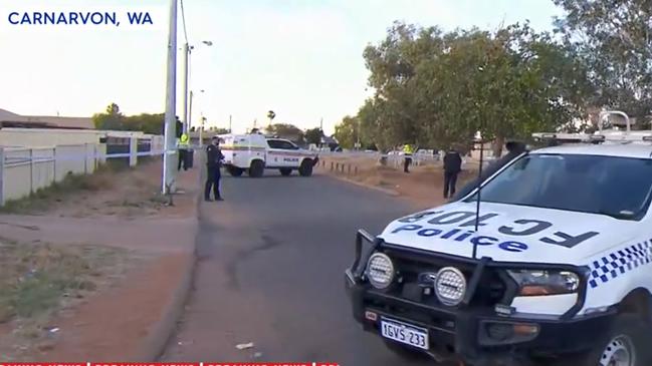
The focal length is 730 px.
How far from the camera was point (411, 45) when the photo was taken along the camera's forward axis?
3266cm

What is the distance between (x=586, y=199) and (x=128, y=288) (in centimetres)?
494

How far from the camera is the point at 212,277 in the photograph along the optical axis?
9227 mm

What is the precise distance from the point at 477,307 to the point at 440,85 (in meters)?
20.9

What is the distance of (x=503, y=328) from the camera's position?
4.41 m

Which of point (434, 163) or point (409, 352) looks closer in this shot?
point (409, 352)

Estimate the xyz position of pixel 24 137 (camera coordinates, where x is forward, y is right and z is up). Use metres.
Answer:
(36.25, -14.90, 2.24)

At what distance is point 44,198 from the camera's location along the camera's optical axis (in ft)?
57.3

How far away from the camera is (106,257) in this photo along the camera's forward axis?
9805mm

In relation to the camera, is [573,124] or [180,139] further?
[180,139]

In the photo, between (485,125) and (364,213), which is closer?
(364,213)

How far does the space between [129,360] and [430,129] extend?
2603 centimetres

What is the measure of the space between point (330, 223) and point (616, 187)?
32.4 feet

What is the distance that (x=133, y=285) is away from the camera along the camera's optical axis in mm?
8219

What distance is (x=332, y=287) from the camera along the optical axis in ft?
28.4

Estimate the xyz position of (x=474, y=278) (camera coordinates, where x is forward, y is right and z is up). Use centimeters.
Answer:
(442, 90, -58)

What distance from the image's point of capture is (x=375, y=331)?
16.9ft

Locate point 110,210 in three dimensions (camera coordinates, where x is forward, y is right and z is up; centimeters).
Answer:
(1606, -473, -59)

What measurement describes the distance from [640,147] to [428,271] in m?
2.43

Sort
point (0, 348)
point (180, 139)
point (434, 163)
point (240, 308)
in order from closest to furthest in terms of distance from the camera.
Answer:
point (0, 348) < point (240, 308) < point (180, 139) < point (434, 163)

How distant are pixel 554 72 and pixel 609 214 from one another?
16.7m

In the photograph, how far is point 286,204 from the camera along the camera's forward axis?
1958 centimetres

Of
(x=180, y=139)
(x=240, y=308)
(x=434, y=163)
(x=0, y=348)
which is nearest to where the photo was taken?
(x=0, y=348)
